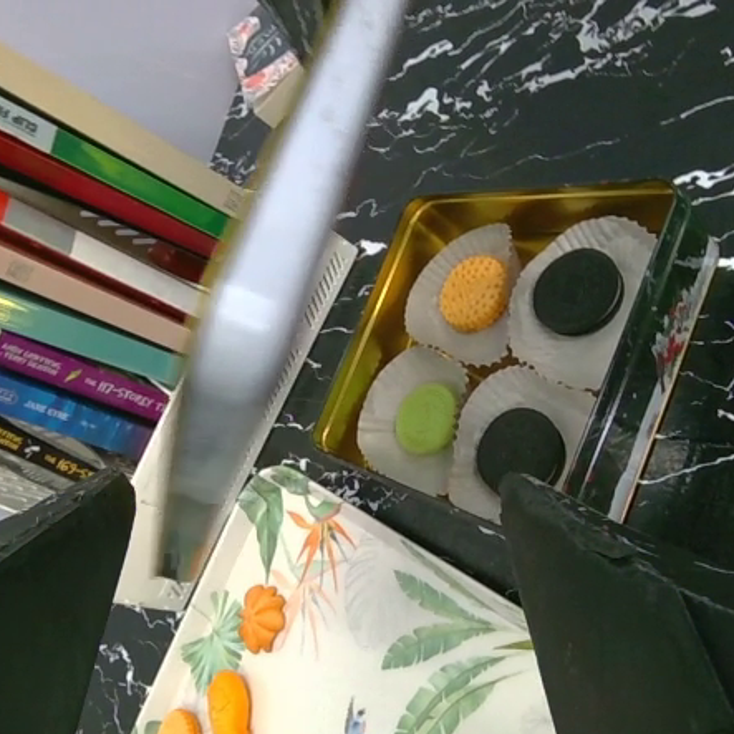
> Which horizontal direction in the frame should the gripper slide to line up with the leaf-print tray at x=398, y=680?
Right
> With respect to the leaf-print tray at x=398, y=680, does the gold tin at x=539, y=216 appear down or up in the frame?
Up
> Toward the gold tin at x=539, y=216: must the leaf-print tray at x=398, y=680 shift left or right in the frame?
Right
